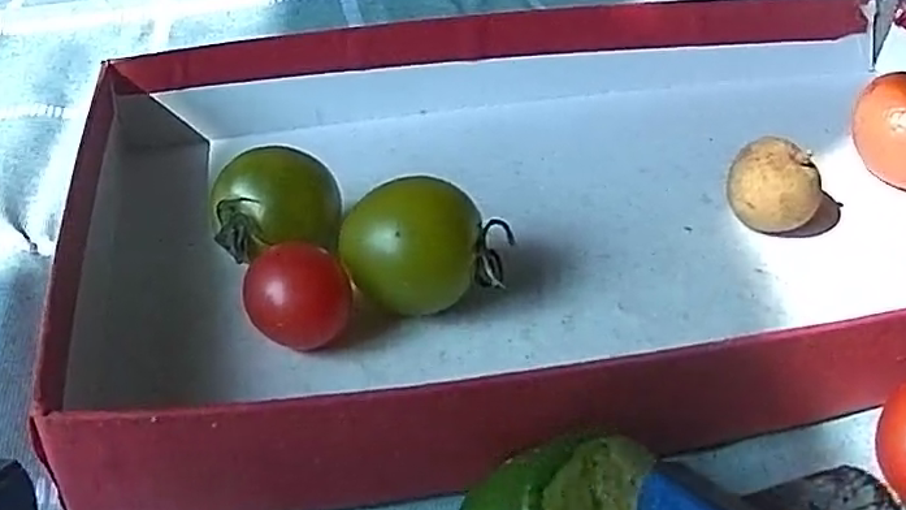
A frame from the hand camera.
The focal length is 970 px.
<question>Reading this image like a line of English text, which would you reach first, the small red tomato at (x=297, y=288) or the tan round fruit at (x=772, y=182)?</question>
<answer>the small red tomato</answer>
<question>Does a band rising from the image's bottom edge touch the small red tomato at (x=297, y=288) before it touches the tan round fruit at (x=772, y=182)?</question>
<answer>yes</answer>
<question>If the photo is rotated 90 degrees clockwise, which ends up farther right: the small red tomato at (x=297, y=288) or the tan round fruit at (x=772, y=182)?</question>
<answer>the tan round fruit</answer>
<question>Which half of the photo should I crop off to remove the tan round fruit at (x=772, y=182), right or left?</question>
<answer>right</answer>
